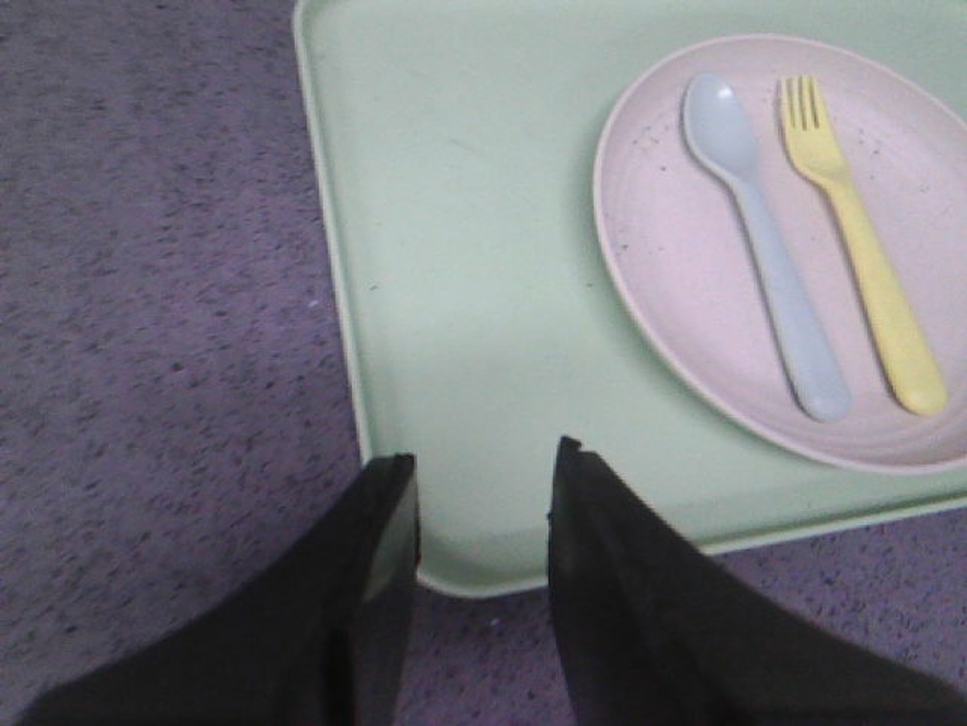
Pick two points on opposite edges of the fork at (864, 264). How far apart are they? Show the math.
Physical size: about 16.0 cm
Edge pixels: (786, 79), (928, 415)
Size in the image = sqrt((928 - 786)^2 + (415 - 79)^2) = 365 px
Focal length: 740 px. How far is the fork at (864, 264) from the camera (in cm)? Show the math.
Distance = focal length * physical size / size in the image = 740 * 16.0 / 365 = 32.4 cm
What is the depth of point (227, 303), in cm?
26.8
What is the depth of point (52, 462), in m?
0.24
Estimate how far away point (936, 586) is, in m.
0.28
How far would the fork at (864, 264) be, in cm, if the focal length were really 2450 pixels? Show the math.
Distance = focal length * physical size / size in the image = 2450 * 16.0 / 365 = 107.4 cm
